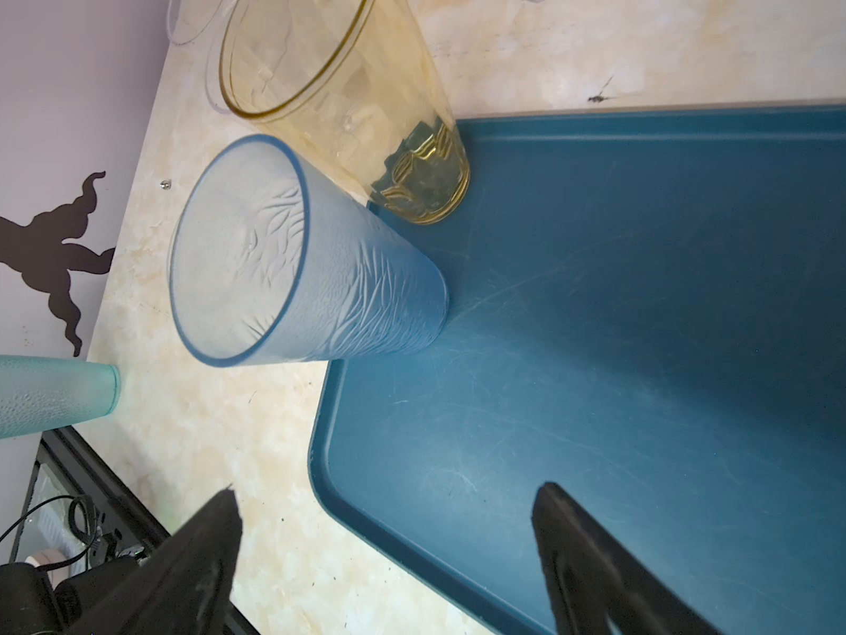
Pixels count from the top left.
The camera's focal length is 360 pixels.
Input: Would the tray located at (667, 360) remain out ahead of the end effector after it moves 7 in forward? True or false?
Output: false
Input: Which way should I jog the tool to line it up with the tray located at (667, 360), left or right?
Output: right
